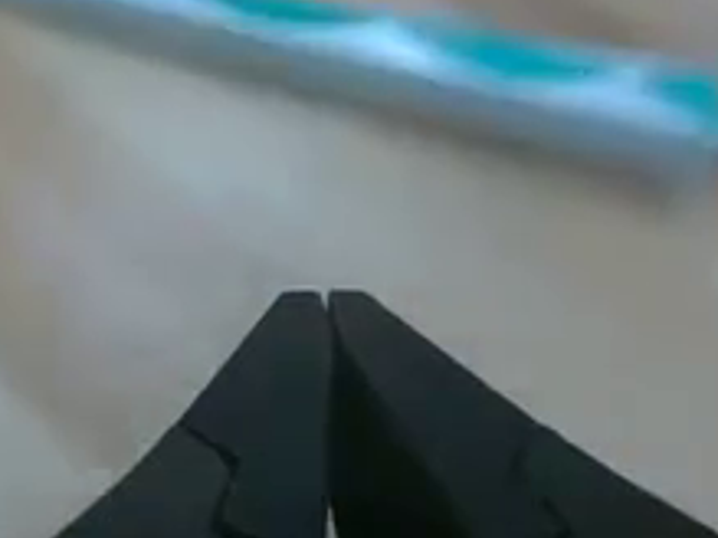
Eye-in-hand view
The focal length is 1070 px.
### How far away does the spot at (63, 434) sit from the point where this was shot? Report lengths in metres. No need to be exact. Digits only.
0.13

### In the actual world, the spot at (254, 227) is how far from the spot at (40, 467)? Report lengths in metres. No need to be exact. Digits only.
0.04

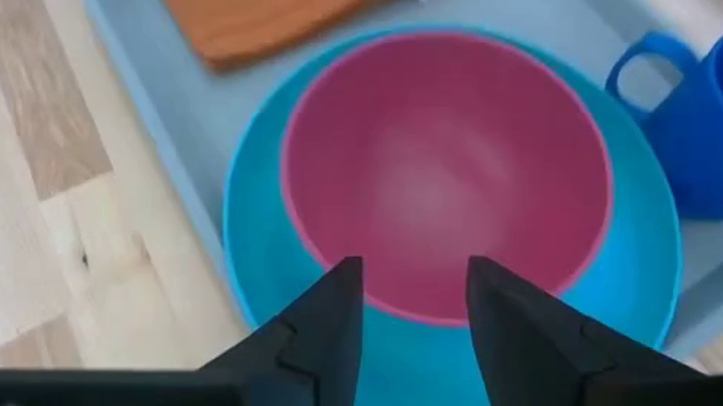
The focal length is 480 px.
### How far away does the spot at (515, 145) sit from the point where this was shot? Report lengths in metres. No need to be exact. Digits only.
0.27

### In the actual world, the spot at (528, 314) is how far from the spot at (459, 181)? Report lengths in metres. No need to be exact. Digits only.
0.22

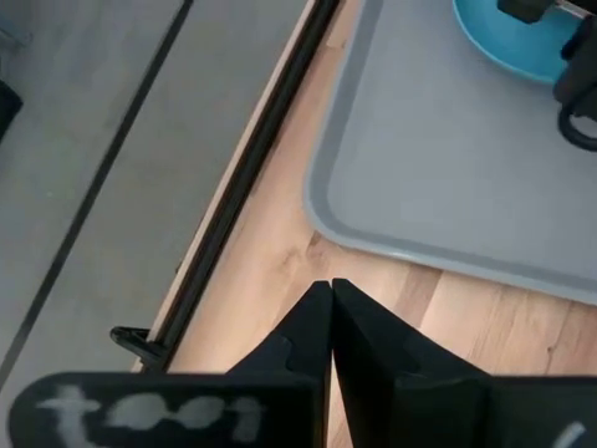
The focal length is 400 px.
### How far away does the spot at (234, 194) sit from the point where this was shot? Report lengths in metres. No need to be exact. Digits only.
0.46

### In the actual world, the spot at (473, 227) is how far from the spot at (534, 359)? Report lengths in metres. No need to be exact. Digits only.
0.12

